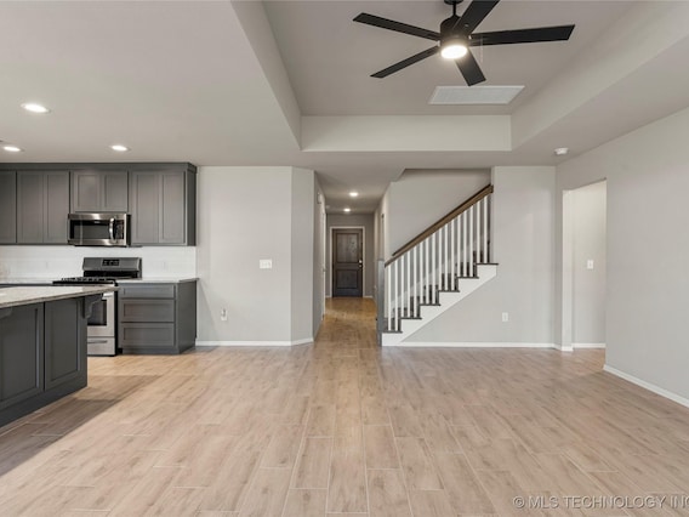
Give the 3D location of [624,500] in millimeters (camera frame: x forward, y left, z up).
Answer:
(1996, -1390, -1204)

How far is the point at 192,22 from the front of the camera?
2054 millimetres

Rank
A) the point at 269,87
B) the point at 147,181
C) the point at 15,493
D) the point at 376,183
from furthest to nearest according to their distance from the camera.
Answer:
the point at 376,183 → the point at 147,181 → the point at 269,87 → the point at 15,493

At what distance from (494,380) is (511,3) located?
10.5ft

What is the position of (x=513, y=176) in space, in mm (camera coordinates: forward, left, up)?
(5525, -2326, 1125)

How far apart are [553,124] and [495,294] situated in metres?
2.47

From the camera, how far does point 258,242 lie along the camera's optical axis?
556cm

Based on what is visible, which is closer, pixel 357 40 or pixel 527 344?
pixel 357 40

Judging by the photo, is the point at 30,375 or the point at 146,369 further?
the point at 146,369

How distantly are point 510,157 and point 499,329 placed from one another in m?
2.30

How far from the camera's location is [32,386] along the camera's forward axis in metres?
3.13

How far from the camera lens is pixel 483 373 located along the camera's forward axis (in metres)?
4.25

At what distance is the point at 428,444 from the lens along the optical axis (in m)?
2.60

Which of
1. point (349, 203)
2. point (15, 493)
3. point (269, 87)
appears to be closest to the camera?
point (15, 493)

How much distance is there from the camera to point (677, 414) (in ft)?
10.3

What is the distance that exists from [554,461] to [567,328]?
11.0 ft

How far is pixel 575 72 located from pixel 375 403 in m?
3.23

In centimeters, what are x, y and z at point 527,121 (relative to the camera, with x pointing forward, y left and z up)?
(428, -194, 145)

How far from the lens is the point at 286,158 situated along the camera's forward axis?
16.6 feet

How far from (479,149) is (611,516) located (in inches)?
149

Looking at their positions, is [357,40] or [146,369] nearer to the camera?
[357,40]

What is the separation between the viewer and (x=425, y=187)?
6.79 meters

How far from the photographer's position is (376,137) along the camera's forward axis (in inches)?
184
